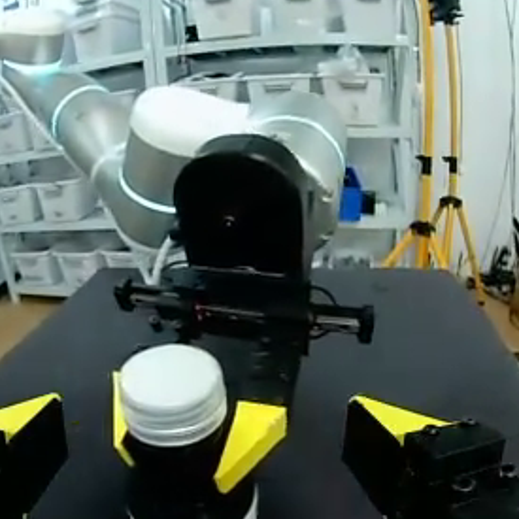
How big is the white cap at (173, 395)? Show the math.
Real span ≈ 3.7 cm
Opposite edges: (121, 395), (225, 395)
Span in the image = 225 − 121 = 104 px
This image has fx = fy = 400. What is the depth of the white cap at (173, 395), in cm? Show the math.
Depth = focal length × real span / span in the image = 400 × 3.7 / 104 = 14.2 cm
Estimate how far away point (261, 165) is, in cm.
18.1
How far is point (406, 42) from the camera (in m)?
1.347
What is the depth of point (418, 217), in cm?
161.0
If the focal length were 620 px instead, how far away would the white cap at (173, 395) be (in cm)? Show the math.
Depth = focal length × real span / span in the image = 620 × 3.7 / 104 = 22.1 cm
